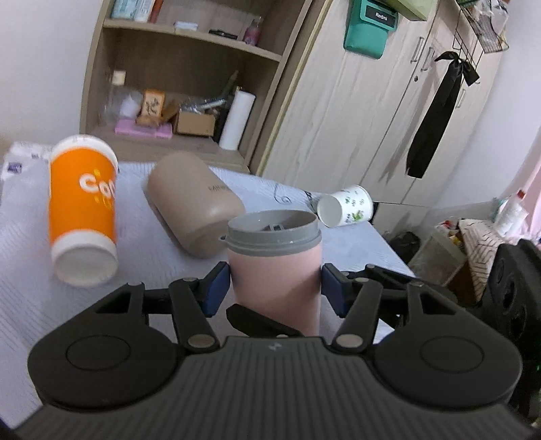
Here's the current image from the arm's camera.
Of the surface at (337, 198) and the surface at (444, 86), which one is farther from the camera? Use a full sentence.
Between the surface at (444, 86) and the surface at (337, 198), the object deeper in the scene is the surface at (444, 86).
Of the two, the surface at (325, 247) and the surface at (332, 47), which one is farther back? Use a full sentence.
Of the surface at (325, 247) and the surface at (332, 47), the camera is farther from the surface at (332, 47).
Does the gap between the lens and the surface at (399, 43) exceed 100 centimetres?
No.
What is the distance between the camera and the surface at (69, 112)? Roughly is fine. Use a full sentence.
The distance from the camera to the surface at (69, 112) is 50 centimetres.
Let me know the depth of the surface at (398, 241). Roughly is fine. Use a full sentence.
The surface at (398, 241) sits 125 centimetres from the camera.
